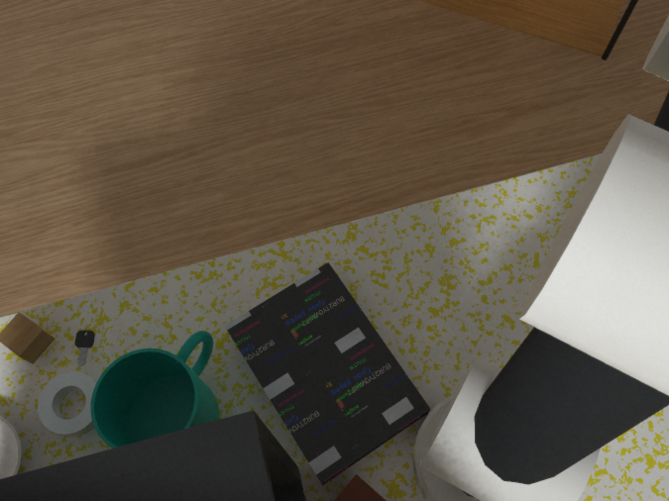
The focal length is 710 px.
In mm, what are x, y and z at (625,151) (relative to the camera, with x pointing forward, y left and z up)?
(257, -106, 36)

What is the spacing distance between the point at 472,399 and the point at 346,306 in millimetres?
225

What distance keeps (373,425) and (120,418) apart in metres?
0.235

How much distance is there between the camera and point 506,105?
5.099 ft

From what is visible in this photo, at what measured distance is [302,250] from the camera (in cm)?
75.9

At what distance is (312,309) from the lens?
0.710 metres

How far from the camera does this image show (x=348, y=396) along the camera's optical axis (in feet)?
2.220

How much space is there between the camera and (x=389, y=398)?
2.214 ft

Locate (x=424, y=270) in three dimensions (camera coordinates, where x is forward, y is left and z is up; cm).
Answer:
(74.7, -9.5, -2.1)

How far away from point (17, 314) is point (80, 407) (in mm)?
111

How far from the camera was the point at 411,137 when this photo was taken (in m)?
1.530

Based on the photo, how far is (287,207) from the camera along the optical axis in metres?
1.474

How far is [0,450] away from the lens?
686mm

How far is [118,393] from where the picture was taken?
2.146 feet

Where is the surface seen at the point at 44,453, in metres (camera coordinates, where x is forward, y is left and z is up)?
(0.687, 0.278, -0.195)

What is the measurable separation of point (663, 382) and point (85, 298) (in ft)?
2.002
